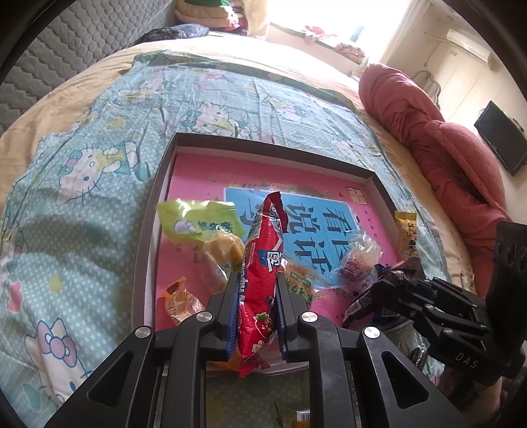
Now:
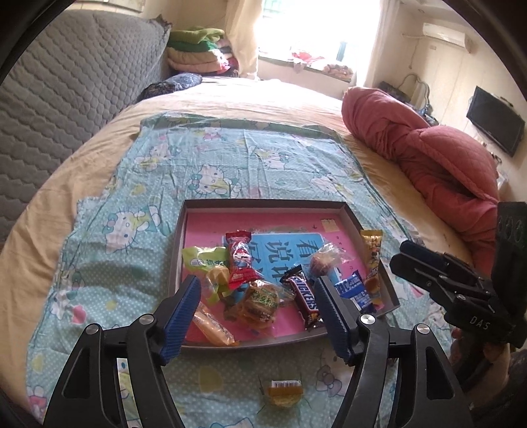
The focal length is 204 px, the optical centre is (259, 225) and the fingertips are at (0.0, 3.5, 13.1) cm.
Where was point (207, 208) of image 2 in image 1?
[205, 149]
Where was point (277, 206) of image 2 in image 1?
[297, 159]
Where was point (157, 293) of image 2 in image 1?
[119, 269]
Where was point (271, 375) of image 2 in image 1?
[291, 399]
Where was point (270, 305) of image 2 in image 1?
[305, 298]
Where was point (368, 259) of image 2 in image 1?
[404, 249]
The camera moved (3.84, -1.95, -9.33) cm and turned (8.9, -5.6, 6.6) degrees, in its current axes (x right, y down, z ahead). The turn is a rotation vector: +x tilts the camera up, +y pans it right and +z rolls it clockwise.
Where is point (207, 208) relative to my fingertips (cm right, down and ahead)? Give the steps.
In image 1: (205, 149)
Lens distortion: too large to triangulate
Depth by eye: about 32.9 cm
Right of the camera: about -8.7 cm
Down from the camera: about -2.8 cm
Offset = (right, down, depth) - fingertips = (-8.7, -2.8, 32.9) - (0.0, 3.5, 13.1) = (-8.7, -6.3, 19.8) cm
Would closing now pinch that exact spot? no
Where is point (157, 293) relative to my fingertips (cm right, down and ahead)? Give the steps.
In image 1: (119, 269)
Lens distortion: too large to triangulate
Depth by eye: about 22.9 cm
Right of the camera: about -13.2 cm
Down from the camera: about 8.8 cm
Offset = (right, down, depth) - fingertips = (-13.2, 8.8, 22.9) - (0.0, 3.5, 13.1) = (-13.2, 5.3, 9.8) cm
Would closing now pinch that exact spot? no
